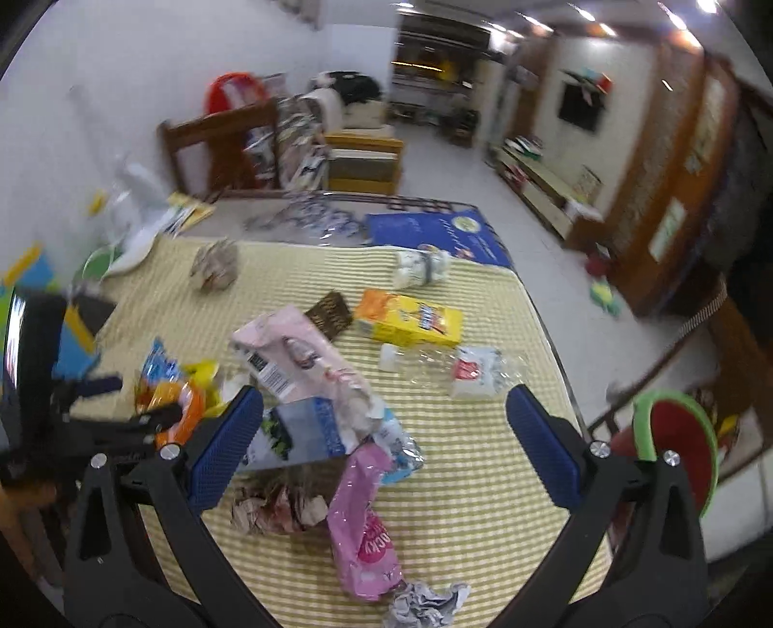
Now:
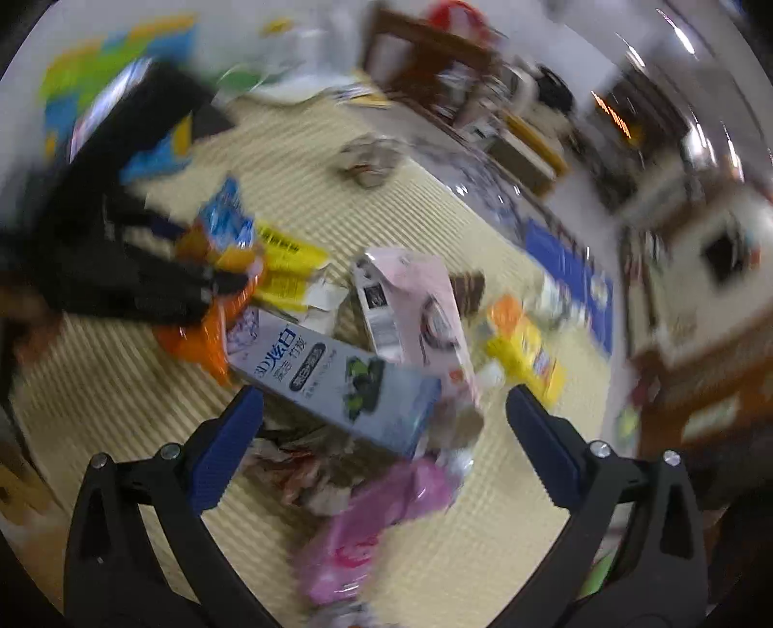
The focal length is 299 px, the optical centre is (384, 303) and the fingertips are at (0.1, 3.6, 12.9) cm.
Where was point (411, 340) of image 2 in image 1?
[295, 373]
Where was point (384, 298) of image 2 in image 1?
[263, 359]
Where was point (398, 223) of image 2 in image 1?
[260, 298]
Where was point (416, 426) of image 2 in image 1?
[323, 435]
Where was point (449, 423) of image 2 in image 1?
[348, 410]
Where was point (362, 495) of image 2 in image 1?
[336, 497]
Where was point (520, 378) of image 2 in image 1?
[418, 343]
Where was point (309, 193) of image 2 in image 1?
[190, 321]
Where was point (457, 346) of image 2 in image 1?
[317, 357]
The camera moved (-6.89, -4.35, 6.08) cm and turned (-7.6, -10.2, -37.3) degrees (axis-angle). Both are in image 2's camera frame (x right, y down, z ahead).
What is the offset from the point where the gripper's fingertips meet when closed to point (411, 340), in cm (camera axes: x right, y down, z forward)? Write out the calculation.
Same point in image 1: (295, 373)
Lens distortion: too large to triangulate
Depth ≈ 21.1 cm
Right of the camera = (x - centre x) · depth / focal length = (411 - 384) · 21.1 / 299 = 1.9 cm
Down from the camera = (y - centre y) · depth / focal length = (340 - 303) · 21.1 / 299 = 2.6 cm
Offset = (right, down, depth) - fingertips = (1.9, 2.6, 21.1) - (0.1, 3.6, 12.9) = (1.8, -1.0, 8.2) cm
Between the fingers? no
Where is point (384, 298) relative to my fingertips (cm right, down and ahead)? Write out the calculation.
Same point in image 1: (263, 359)
Lens distortion: too large to triangulate
Depth ≈ 23.0 cm
Right of the camera = (x - centre x) · depth / focal length = (384 - 384) · 23.0 / 299 = 0.0 cm
Down from the camera = (y - centre y) · depth / focal length = (298 - 303) · 23.0 / 299 = -0.4 cm
Offset = (right, down, depth) - fingertips = (0.0, -0.4, 23.0) - (0.1, 3.6, 12.9) = (-0.1, -4.0, 10.1) cm
Between the fingers? no
